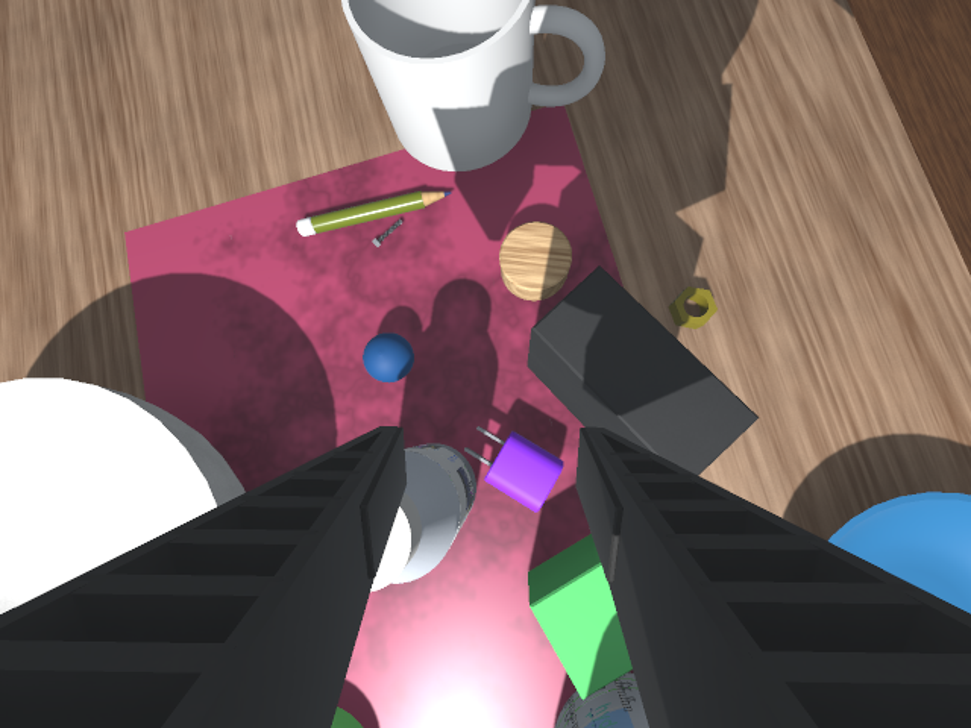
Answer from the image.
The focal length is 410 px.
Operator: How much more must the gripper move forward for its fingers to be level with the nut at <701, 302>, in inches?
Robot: 5.0 in forward.
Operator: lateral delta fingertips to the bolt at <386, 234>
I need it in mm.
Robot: 63 mm left, more or less.
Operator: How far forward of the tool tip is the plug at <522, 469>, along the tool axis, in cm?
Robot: About 7.8 cm, forward only.
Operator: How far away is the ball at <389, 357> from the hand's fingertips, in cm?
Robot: 11.6 cm in a straight line.
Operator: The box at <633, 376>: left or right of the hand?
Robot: My answer: right.
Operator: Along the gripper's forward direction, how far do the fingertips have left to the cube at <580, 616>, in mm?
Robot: Around 35 mm to go.
